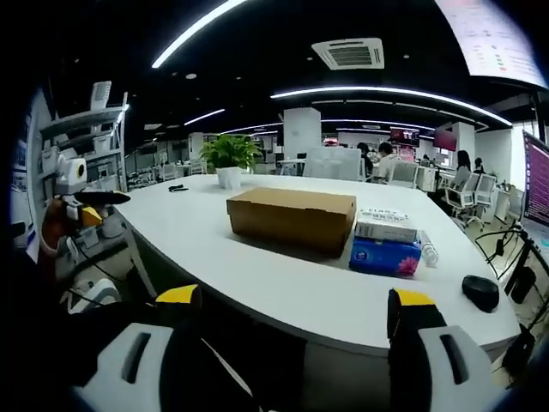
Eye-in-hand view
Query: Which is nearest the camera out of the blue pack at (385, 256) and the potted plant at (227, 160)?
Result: The blue pack is the nearer one.
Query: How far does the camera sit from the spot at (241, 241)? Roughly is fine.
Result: Looks like 17 inches.
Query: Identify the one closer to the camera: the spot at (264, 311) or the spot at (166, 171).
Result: The spot at (264, 311) is closest.
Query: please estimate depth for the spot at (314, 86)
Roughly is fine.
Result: The depth is 137 inches.
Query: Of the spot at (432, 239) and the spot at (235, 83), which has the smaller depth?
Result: Going with the spot at (432, 239).
